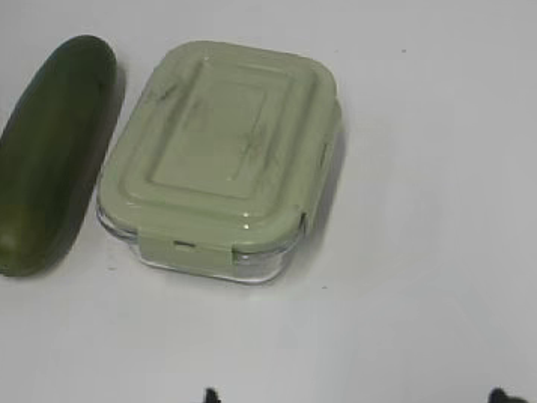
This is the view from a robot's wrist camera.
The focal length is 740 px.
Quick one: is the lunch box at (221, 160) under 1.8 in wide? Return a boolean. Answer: False
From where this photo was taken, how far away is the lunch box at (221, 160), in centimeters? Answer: Approx. 37.6 cm
